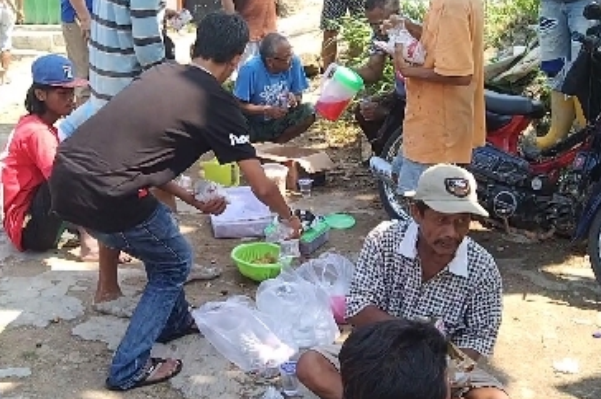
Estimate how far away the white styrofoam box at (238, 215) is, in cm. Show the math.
Edge pixels: (210, 216), (274, 216)
Physical size ≈ 37.4 cm
Size in the image = 274 - 210 = 64 px
Focal length ≈ 880 px
Distance = focal length × physical size / size in the image = 880 × 37.4 / 64 = 514.2 cm
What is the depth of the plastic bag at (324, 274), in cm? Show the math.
Edge pixels: (301, 264), (348, 292)
Physical size ≈ 27.3 cm
Size in the image = √((348 - 301)² + (292 - 264)²) = 55 px
Distance = focal length × physical size / size in the image = 880 × 27.3 / 55 = 436.8 cm
